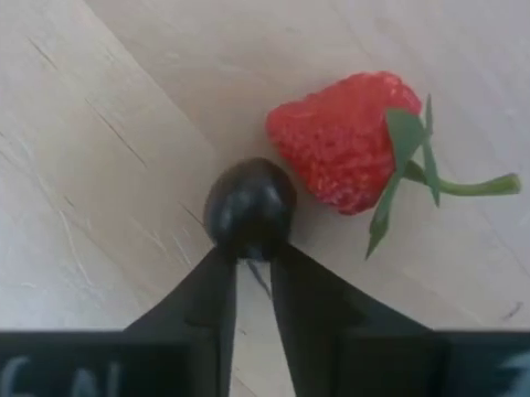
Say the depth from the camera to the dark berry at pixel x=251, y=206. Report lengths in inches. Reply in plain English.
The dark berry at pixel x=251, y=206 lies at roughly 3.4 inches from the camera.

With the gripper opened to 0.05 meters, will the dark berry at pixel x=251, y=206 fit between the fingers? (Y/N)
Y

